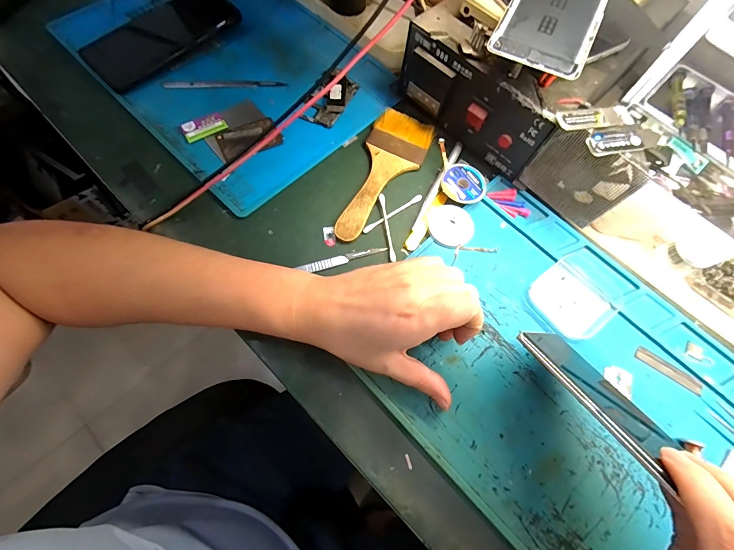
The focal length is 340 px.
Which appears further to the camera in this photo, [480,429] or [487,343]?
[487,343]

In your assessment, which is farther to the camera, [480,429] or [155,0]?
[155,0]

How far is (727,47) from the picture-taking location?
0.328 meters

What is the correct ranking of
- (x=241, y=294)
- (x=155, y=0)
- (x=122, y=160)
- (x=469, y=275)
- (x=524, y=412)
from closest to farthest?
(x=241, y=294), (x=524, y=412), (x=469, y=275), (x=122, y=160), (x=155, y=0)

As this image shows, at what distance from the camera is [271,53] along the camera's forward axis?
40.0 cm

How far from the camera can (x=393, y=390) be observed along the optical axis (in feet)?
0.881

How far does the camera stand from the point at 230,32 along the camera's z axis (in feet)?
1.298

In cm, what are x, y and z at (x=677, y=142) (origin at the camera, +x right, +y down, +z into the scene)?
(35.2, -15.1, 38.4)

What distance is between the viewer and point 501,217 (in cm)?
33.6

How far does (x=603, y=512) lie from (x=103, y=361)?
1.083 metres

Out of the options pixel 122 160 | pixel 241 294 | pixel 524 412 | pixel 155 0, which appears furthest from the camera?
pixel 155 0

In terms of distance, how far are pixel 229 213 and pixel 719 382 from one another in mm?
454

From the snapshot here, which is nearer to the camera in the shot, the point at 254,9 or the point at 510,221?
the point at 510,221

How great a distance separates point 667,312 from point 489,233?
17.0cm

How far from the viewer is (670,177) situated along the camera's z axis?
0.367 m

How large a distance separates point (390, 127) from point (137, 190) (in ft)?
0.853

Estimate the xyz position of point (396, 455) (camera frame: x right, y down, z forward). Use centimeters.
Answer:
(2.2, 13.6, 25.3)

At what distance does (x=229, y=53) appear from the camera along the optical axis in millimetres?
398

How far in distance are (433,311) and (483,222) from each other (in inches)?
5.72

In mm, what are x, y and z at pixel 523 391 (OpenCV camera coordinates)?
(127, 95, 275)

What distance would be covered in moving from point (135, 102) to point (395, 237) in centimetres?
31.0

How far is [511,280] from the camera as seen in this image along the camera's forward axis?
1.022 feet

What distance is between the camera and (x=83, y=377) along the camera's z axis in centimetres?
88.0
